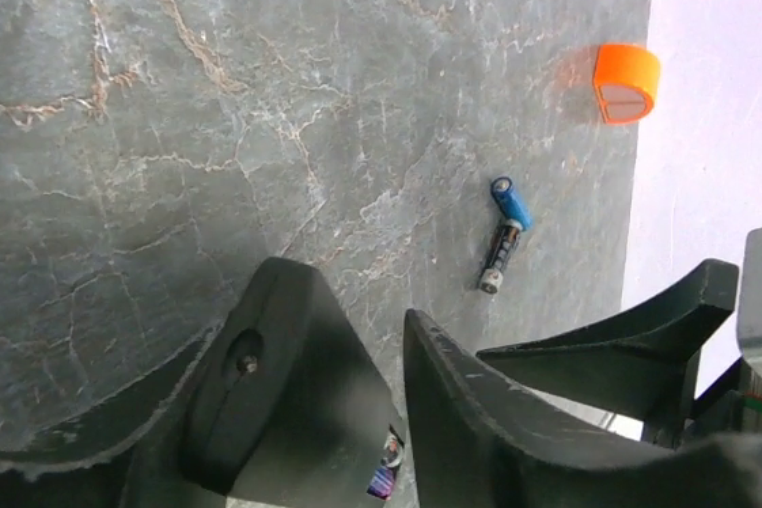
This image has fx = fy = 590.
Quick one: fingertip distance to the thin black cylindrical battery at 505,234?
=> That's about 0.177 m.
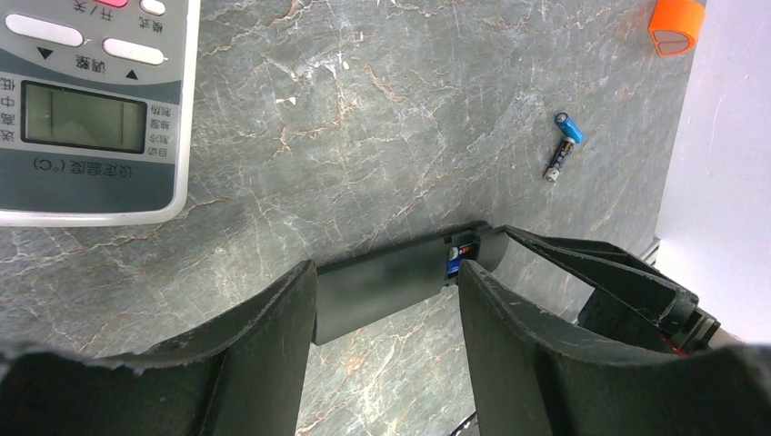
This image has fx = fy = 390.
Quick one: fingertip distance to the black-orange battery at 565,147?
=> That's about 0.250 m.
